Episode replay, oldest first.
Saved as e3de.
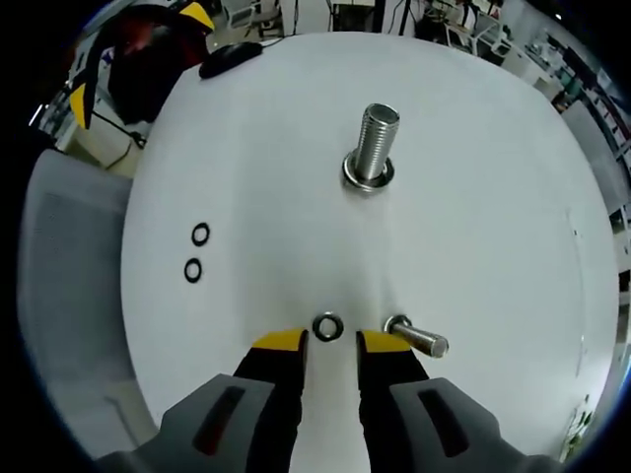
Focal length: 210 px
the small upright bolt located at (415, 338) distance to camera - 8.6 centimeters
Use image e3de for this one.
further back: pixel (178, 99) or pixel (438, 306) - pixel (178, 99)
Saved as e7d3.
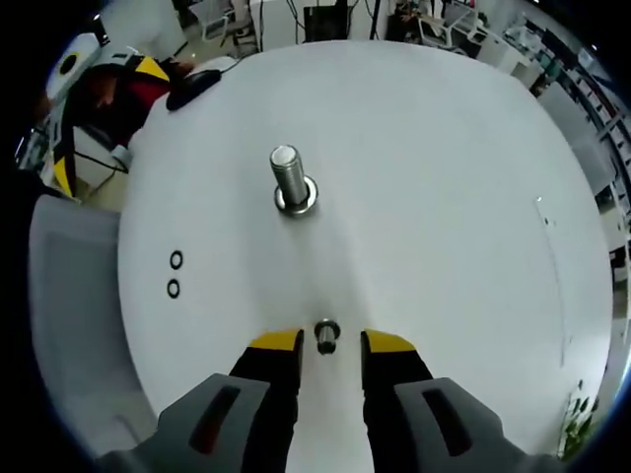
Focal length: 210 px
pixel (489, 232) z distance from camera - 17.1 centimeters
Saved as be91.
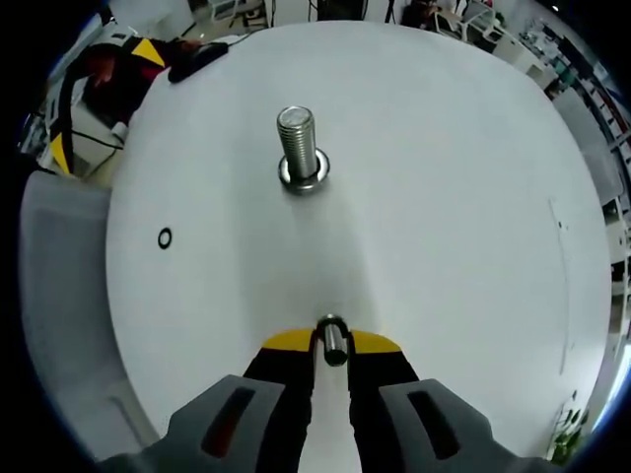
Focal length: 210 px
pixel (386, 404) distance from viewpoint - 4.8 centimeters
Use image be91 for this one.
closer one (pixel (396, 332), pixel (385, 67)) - pixel (396, 332)
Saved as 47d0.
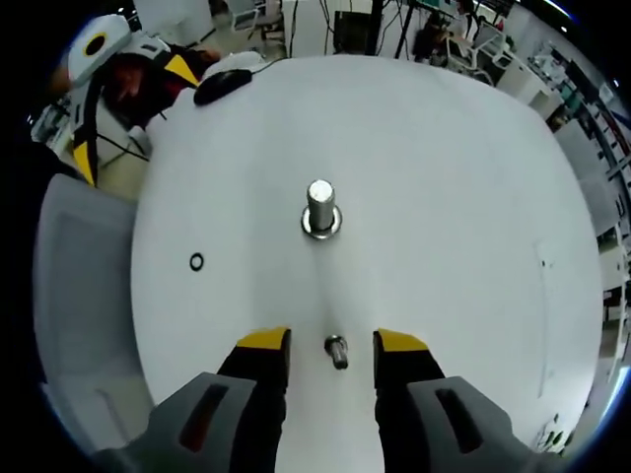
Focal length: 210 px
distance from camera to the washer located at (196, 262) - 18.6 centimeters
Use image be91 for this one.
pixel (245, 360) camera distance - 12.7 centimeters
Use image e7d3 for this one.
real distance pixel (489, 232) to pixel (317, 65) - 33.7 centimeters
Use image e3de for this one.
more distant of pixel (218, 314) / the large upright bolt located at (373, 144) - pixel (218, 314)
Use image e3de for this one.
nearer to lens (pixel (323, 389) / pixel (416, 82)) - pixel (323, 389)
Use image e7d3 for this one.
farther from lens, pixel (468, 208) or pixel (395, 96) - pixel (395, 96)
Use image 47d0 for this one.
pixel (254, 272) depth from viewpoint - 18.5 centimeters
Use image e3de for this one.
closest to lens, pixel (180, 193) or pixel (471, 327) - pixel (471, 327)
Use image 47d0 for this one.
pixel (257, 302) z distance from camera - 17.7 centimeters
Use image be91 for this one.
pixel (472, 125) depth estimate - 17.3 centimeters
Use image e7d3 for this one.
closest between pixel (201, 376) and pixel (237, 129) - pixel (201, 376)
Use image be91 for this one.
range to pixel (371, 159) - 15.8 centimeters
